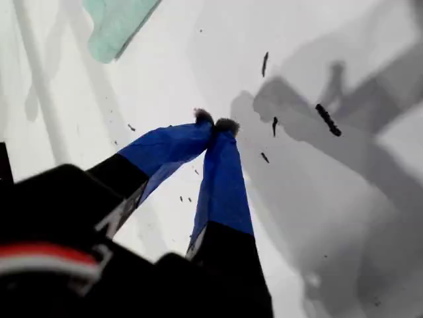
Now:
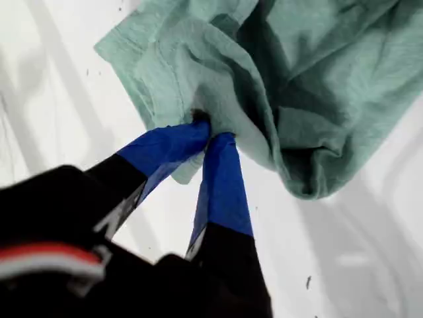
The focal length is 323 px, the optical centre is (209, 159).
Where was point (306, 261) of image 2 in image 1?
[235, 28]
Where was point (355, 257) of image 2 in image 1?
out of view
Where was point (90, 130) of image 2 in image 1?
out of view
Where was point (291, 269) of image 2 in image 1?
[218, 58]
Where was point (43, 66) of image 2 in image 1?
out of view
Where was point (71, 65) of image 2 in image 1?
out of view
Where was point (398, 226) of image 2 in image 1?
out of view
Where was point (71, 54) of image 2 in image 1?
out of view
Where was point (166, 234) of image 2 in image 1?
[106, 78]
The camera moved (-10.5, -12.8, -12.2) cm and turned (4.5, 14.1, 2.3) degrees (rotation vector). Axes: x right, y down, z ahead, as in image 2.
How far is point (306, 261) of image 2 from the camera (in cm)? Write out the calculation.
Same point in image 1: (235, 28)
Lens distortion: small
With the camera's turn undone = (235, 28) rotated by (-4.5, -14.1, -2.3) degrees = (151, 56)
Disparity in y = 56 - 261 = -205 px
Pixels from centre = 56 - 159 = -103 px
Depth = (focal length * move down - pixels from centre * move ahead) / disparity = (323 * (-12.8) - (-103) * (-12.2)) / (-205) = (-4134.4 - 1256.6) / (-205) = -5391 / (-205) = 26.3 cm
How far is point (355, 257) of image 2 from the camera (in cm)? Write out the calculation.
Same point in image 1: out of view, so can't triangulate
Depth by eye ~ 24.2 cm
